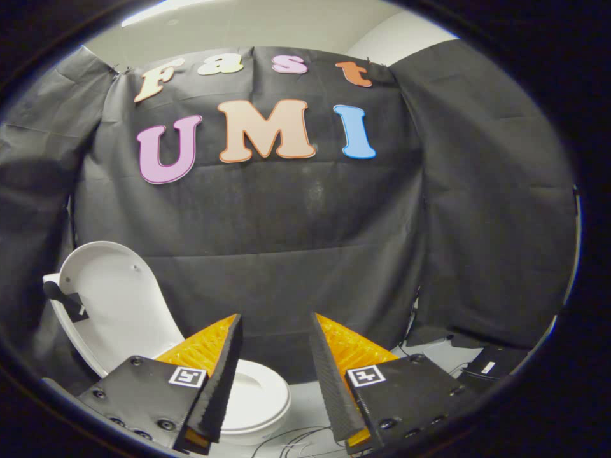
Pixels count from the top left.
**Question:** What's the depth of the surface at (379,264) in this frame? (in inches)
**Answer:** 34.3 inches.

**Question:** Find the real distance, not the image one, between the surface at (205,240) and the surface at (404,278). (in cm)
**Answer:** 91.5 centimetres.

